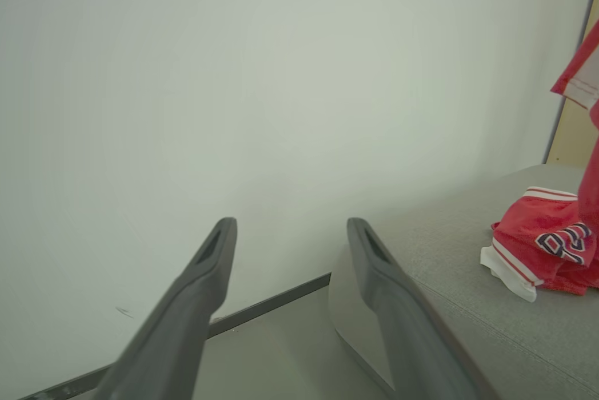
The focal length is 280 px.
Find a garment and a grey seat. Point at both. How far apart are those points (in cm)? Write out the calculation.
Garment: at (546, 253), depth ≈ 35.1 cm
Grey seat: at (566, 346), depth ≈ 32.5 cm
Gap across the image ≈ 11.2 cm
Depth gap = 35.1 − 32.5 = 2.6 cm
Total distance = √(gap across the image² + depth gap²) = √(11.2² + 2.6²) = 11.5 cm
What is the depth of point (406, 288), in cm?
6.6
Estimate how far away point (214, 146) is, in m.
0.623
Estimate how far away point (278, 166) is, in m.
0.722
